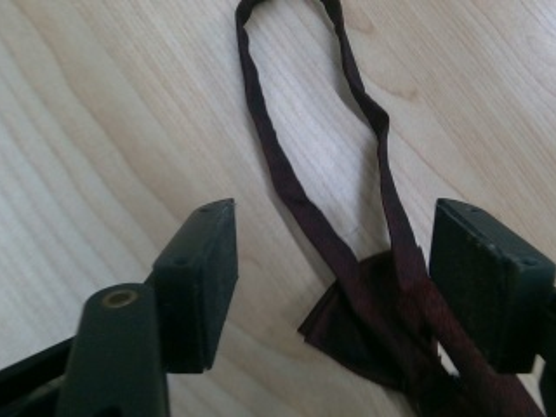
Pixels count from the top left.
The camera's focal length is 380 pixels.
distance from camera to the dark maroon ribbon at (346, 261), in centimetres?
14.6 centimeters.
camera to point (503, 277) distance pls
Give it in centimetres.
6.8 centimeters.
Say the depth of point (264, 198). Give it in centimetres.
15.4 centimeters.
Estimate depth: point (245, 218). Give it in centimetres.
15.4 centimeters.
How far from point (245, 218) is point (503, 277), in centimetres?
10.2 centimeters.
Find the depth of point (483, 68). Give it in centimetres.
15.7 centimeters.
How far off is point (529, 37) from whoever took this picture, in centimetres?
15.8 centimeters.
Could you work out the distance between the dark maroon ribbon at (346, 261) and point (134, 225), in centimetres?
8.4 centimeters.
